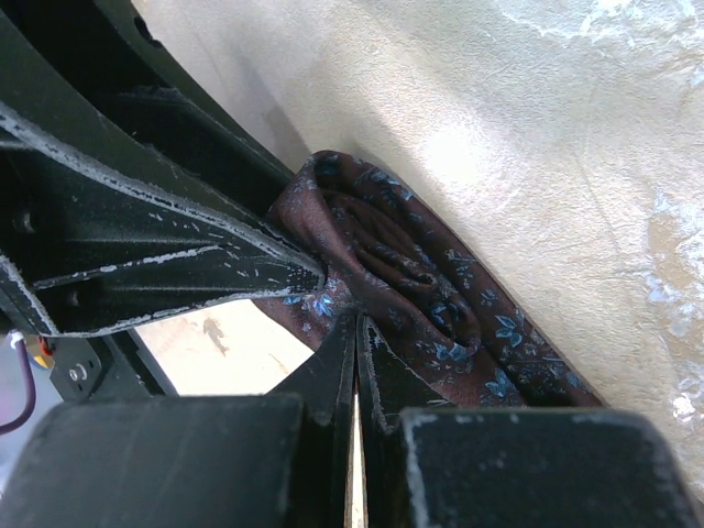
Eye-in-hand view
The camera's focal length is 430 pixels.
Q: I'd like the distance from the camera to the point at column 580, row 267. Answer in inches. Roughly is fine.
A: In camera coordinates, the point at column 580, row 267 has a depth of 5 inches.
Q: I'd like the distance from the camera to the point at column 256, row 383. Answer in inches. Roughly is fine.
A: In camera coordinates, the point at column 256, row 383 has a depth of 9 inches.
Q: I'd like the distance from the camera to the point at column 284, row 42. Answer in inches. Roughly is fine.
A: In camera coordinates, the point at column 284, row 42 has a depth of 6 inches.
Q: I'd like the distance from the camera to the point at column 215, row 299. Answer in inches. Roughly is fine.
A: In camera coordinates, the point at column 215, row 299 has a depth of 5 inches.
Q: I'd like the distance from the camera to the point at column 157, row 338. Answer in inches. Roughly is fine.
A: In camera coordinates, the point at column 157, row 338 has a depth of 11 inches.
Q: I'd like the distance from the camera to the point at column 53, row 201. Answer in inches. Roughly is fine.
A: In camera coordinates, the point at column 53, row 201 has a depth of 4 inches.
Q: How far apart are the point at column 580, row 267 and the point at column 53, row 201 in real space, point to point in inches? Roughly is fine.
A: The direct distance between the point at column 580, row 267 and the point at column 53, row 201 works out to 6 inches.
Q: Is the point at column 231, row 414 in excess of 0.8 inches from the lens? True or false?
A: true
